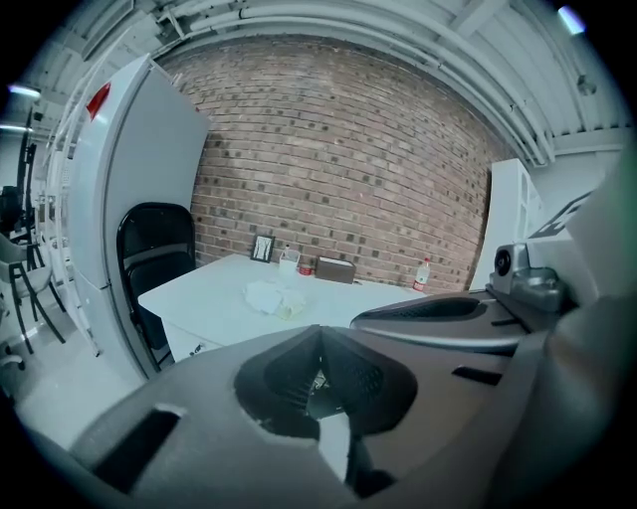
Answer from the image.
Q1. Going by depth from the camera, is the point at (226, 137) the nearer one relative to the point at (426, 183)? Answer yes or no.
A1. yes

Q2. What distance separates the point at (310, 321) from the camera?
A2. 407mm

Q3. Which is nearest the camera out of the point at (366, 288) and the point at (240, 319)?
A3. the point at (240, 319)

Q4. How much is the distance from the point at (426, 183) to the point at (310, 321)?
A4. 1044mm

